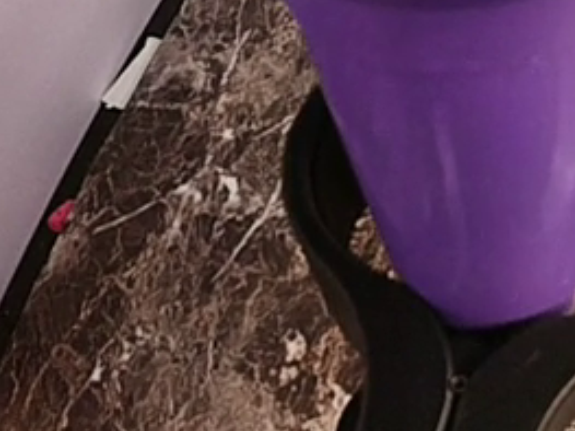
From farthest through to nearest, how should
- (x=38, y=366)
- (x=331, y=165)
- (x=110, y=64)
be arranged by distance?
(x=110, y=64), (x=38, y=366), (x=331, y=165)

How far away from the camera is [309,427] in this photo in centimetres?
34.4

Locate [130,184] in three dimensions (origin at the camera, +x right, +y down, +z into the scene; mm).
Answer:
(-96, -17, 451)

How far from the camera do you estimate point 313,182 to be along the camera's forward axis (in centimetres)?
12.2

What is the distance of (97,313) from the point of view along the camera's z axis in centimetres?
41.0

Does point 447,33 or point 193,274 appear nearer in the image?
point 447,33

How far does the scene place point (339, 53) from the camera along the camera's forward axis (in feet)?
0.207

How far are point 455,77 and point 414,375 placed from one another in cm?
5.3

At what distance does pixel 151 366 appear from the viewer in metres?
0.385

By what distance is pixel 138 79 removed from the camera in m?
0.500

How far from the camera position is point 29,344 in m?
0.413

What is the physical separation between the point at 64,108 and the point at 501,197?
0.450 m

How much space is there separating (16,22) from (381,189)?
1.332 ft

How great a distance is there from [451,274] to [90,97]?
0.453 metres

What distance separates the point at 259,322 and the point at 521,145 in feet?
1.047

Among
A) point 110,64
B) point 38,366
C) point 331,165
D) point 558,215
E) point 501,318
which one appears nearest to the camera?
point 558,215

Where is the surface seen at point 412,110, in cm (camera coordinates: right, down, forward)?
(1.1, -0.9, 6.6)

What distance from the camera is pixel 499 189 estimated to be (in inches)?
2.94

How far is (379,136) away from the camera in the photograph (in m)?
0.073

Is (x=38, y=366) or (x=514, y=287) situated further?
(x=38, y=366)

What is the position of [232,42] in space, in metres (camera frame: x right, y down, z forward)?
(-0.037, -0.114, 0.489)
